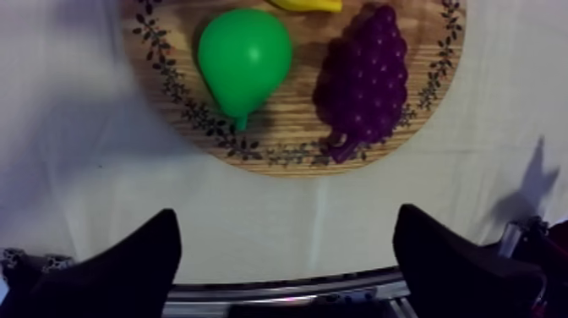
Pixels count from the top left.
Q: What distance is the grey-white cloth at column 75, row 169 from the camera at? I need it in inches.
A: 10.7 in.
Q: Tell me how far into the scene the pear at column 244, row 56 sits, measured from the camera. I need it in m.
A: 0.227 m.
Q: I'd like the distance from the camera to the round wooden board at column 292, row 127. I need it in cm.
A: 30.8 cm.
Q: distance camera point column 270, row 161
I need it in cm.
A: 31.1 cm.
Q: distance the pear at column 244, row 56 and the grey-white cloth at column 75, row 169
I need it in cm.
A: 19.9 cm.
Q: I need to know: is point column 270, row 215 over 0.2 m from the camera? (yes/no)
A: Yes.
